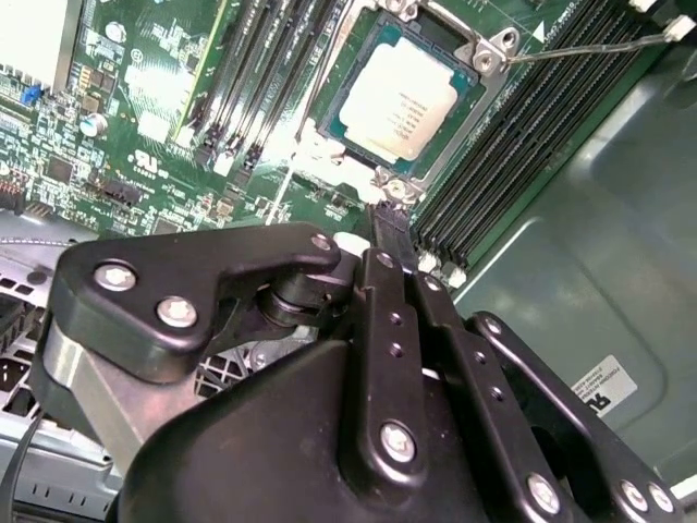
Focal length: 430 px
- How far is the surface at (674, 441) located from the cpu near (405, 97)? No need to be exact. Reply in plain English.
- The surface at (674, 441) and the cpu near (405, 97) are 6 inches apart.
- Give me the range from the camera to the surface at (520, 121). No need to be exact. Reply in plain English.
- The photo places the surface at (520, 121) at a depth of 8 inches.
- Camera-to-cpu near (405, 97) range? No need to be exact. Reply in plain English.
- The estimated depth of the cpu near (405, 97) from the camera is 8 inches.
- I want to know how far the surface at (674, 441) is from the camera. No need to be exact. Reply in plain English.
- The depth of the surface at (674, 441) is 5 inches.
- Which of these is closer to the viewer: the surface at (539, 240) or the surface at (322, 464)? Reply in plain English.
- Of the surface at (539, 240) and the surface at (322, 464), the camera is closer to the surface at (322, 464).
- depth of the surface at (222, 236)
No need to be exact. Reply in plain English.
- In camera coordinates, the surface at (222, 236) has a depth of 4 inches.
- How far from the camera would you say the surface at (548, 168) is? No need to be exact. Reply in plain English.
- From where the picture was taken, the surface at (548, 168) is about 9 inches away.
- How far from the surface at (378, 433) is the surface at (520, 121)? No need to be exact. Reply in plain English.
- Going straight from the surface at (520, 121) to the surface at (378, 433) covers 7 inches.
